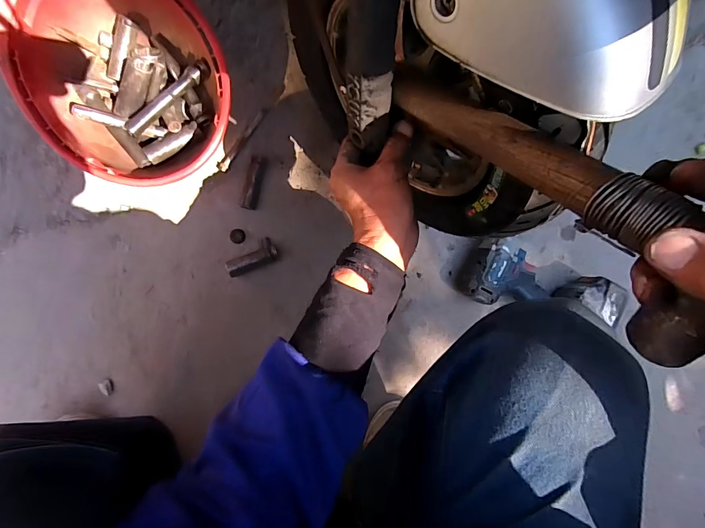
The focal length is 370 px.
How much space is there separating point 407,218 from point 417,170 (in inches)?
5.63

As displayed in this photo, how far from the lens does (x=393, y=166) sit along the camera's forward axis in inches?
13.22

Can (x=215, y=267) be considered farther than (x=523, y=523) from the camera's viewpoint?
Yes

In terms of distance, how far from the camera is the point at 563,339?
260 millimetres

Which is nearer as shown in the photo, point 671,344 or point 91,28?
point 671,344

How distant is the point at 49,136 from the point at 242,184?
0.231 m

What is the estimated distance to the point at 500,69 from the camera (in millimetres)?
231

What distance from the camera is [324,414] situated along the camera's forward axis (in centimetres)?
28.7

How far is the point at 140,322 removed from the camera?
1.838ft

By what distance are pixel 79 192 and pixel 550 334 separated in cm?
61.9

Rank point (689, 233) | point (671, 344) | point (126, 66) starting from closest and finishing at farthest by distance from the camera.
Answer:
1. point (689, 233)
2. point (671, 344)
3. point (126, 66)

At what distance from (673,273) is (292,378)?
0.240m

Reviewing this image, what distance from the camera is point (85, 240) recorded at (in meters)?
0.543

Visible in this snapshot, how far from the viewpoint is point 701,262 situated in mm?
164

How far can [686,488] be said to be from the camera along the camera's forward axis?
69.3 centimetres

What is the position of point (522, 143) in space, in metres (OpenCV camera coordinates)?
(0.110, -0.078, 0.242)

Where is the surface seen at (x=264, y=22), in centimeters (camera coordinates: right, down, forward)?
(-13.5, -37.3, 57.7)

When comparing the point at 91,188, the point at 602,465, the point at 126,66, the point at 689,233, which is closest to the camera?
the point at 689,233

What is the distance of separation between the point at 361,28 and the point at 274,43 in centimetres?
39.0

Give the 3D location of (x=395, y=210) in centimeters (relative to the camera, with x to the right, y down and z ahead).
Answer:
(3.9, -4.8, 33.5)

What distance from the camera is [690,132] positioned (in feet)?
2.160

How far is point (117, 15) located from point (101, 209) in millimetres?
254
